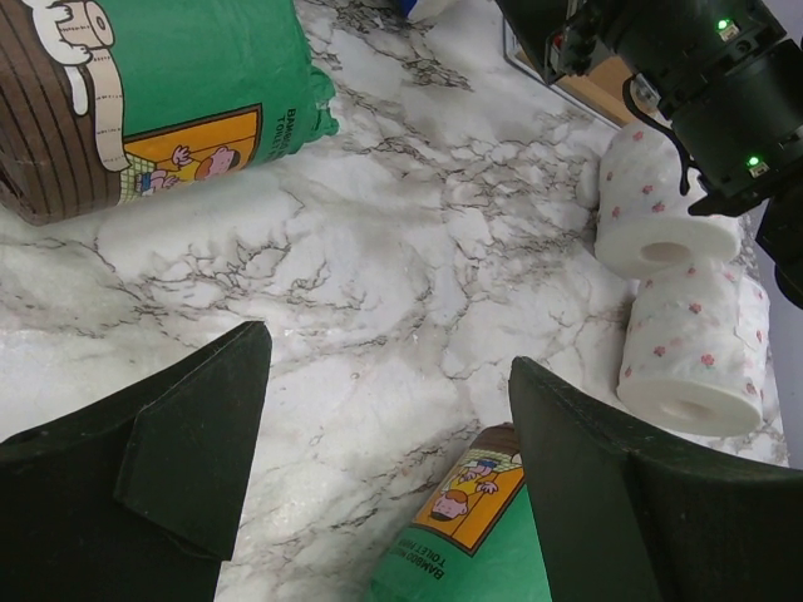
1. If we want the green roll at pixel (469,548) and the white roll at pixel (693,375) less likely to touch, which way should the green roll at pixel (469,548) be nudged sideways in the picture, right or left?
left
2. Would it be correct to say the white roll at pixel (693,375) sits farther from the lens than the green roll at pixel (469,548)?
yes
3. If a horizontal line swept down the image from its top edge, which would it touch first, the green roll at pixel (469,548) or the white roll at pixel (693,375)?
the white roll
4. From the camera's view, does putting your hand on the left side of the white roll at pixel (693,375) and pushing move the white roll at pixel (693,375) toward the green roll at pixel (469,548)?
no
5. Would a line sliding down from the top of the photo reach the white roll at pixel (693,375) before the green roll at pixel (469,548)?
yes
